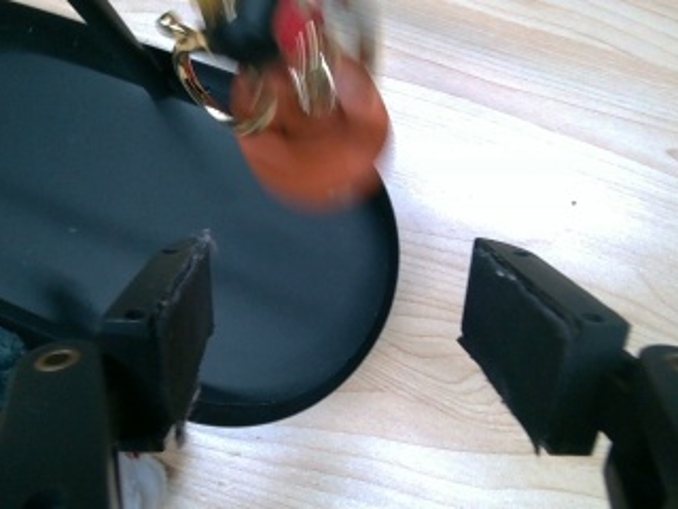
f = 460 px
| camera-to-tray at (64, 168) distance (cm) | 23.2 |
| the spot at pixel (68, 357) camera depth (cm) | 6.4 |
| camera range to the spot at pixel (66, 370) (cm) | 6.2 |
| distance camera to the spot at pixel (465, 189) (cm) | 23.7 |
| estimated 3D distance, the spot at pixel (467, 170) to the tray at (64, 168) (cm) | 20.9 |
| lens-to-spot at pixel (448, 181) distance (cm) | 23.7 |
